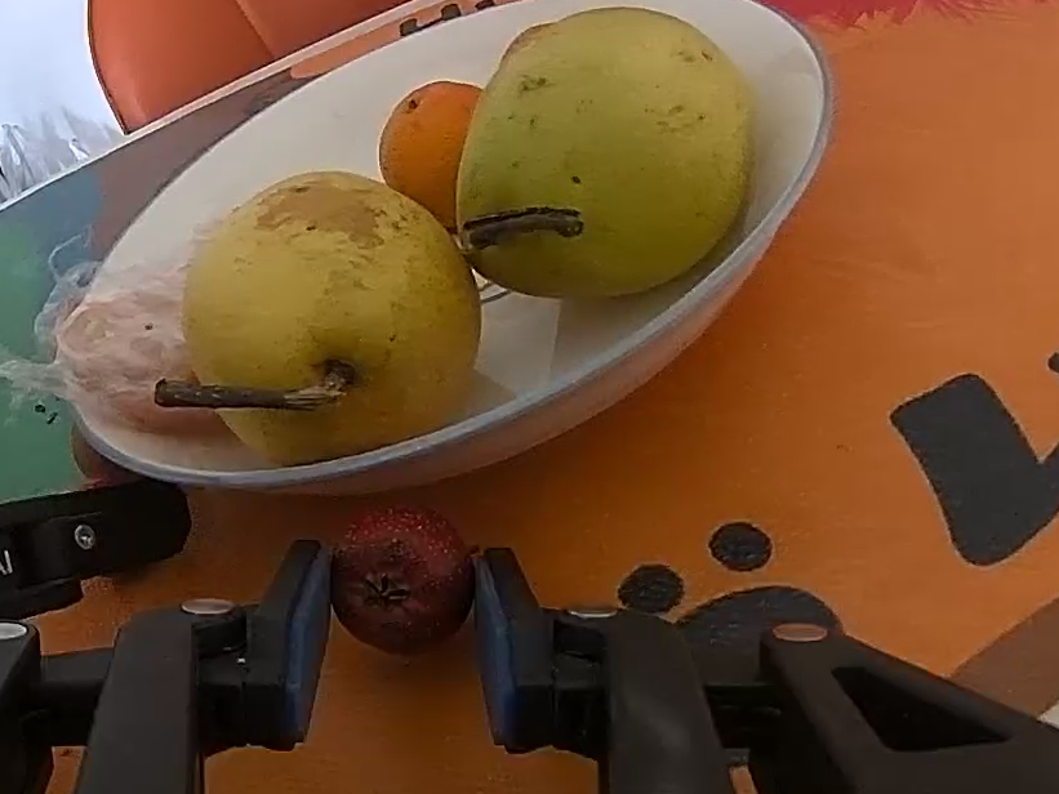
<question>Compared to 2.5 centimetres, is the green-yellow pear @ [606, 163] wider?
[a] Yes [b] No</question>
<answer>[a] Yes</answer>
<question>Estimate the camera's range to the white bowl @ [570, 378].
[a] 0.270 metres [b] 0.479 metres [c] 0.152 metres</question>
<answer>[c] 0.152 metres</answer>
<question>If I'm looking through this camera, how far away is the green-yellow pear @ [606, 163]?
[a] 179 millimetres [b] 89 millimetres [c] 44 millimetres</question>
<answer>[a] 179 millimetres</answer>
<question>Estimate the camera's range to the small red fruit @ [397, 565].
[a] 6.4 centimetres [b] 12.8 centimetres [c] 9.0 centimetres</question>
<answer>[b] 12.8 centimetres</answer>
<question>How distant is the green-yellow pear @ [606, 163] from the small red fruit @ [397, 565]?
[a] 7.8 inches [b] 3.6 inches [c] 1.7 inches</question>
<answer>[b] 3.6 inches</answer>
